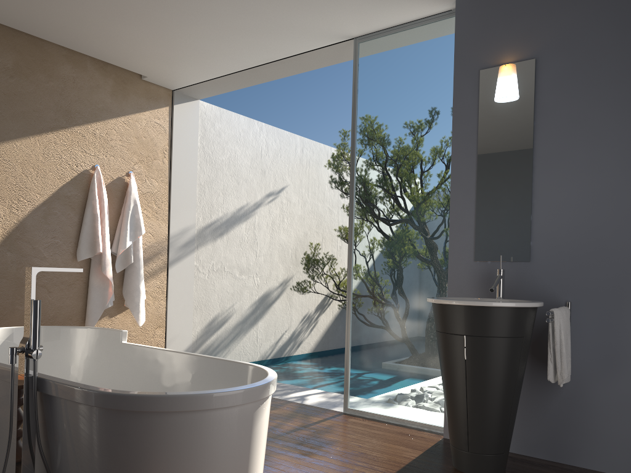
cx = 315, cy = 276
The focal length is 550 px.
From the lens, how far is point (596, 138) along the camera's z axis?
3191 millimetres

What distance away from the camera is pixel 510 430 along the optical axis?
119 inches

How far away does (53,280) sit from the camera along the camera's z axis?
4770 millimetres

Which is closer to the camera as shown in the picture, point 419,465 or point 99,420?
point 99,420

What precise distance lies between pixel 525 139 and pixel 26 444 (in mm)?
3173

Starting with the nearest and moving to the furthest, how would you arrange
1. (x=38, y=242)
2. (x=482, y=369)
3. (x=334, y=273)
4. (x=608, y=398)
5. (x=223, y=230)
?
(x=482, y=369), (x=608, y=398), (x=38, y=242), (x=223, y=230), (x=334, y=273)

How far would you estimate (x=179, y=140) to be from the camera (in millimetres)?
5804

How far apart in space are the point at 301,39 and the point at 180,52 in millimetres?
1106

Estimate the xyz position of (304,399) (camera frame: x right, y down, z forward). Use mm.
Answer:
(-100, 1085, 4792)

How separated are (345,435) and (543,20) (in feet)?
9.71

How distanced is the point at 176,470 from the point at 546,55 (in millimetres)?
3154

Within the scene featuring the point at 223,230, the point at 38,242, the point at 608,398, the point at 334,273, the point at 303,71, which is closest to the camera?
the point at 608,398

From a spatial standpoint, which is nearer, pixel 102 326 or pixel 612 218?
pixel 612 218

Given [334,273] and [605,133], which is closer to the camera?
[605,133]

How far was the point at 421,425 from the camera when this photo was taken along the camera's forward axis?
155 inches

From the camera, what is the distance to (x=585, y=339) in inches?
126

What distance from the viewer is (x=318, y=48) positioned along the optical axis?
15.1ft

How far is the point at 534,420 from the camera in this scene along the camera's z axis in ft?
11.1

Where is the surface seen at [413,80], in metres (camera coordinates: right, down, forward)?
(0.73, -1.45, 4.05)

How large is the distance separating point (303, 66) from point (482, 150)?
2.13 metres

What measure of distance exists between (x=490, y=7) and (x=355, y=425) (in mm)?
3013

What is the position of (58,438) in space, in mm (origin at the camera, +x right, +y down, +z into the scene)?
(-1035, 655, 2193)

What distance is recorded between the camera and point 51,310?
4.76 meters
